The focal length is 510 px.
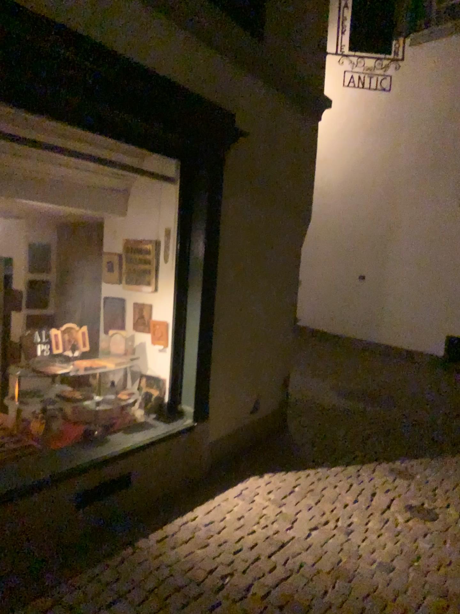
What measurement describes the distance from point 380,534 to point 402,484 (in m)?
0.82

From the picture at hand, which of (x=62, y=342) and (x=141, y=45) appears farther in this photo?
(x=62, y=342)

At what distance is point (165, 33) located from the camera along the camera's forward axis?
2.88 metres

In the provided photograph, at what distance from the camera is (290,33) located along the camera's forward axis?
13.1 ft

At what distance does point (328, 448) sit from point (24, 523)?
8.45ft

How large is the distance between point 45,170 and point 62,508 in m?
1.80

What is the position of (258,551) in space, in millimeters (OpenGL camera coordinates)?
(155, -1309, -2678)

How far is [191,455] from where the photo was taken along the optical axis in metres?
3.48

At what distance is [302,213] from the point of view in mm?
4438

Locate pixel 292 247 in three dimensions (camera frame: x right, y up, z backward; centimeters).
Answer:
(54, 46, -440)

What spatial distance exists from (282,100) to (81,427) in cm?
288

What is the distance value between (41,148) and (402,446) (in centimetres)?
356

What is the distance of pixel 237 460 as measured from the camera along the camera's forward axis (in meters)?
3.90

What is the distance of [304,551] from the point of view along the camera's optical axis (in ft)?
9.01

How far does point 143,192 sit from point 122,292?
730mm

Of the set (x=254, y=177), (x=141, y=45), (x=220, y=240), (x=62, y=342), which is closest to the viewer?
(x=141, y=45)

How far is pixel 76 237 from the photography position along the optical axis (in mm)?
4742

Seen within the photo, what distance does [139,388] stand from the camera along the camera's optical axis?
358cm

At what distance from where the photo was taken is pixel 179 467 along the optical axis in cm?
337

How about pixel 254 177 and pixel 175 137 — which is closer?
pixel 175 137

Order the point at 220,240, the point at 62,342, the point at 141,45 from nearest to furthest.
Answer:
the point at 141,45
the point at 62,342
the point at 220,240

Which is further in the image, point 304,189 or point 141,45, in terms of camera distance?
point 304,189

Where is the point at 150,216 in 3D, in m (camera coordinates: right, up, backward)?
(-0.54, 0.59, -3.58)
